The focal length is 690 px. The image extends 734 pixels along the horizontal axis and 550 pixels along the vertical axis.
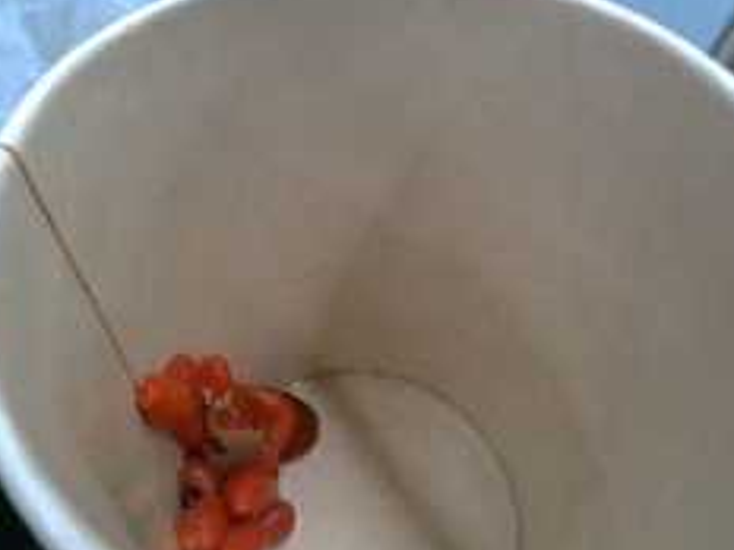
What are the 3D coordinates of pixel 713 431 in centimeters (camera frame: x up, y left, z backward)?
(-1.8, -3.9, -8.3)

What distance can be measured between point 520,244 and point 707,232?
4.1 centimetres

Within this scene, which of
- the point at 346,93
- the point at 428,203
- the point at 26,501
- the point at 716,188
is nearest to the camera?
the point at 26,501

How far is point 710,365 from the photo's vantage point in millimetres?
87

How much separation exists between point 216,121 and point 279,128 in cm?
1.4

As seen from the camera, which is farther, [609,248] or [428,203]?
[428,203]

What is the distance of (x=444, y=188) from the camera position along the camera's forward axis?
5.03 inches

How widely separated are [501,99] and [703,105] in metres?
0.029

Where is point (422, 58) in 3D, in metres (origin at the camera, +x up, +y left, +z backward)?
(0.032, -0.008, -0.103)

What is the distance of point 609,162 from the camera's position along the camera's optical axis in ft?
0.319

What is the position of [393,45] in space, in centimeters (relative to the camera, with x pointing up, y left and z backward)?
(3.4, -0.4, -10.2)

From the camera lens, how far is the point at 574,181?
104 mm

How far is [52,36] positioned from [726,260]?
27.9cm

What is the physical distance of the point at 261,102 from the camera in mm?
106

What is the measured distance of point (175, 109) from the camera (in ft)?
0.307

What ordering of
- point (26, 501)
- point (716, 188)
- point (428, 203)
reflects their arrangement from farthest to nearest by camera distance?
point (428, 203) → point (716, 188) → point (26, 501)

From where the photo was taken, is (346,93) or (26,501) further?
(346,93)

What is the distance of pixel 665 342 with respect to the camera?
0.311ft

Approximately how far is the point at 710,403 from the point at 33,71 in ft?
0.920

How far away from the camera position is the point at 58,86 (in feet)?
0.248

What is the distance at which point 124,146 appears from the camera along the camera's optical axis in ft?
0.292
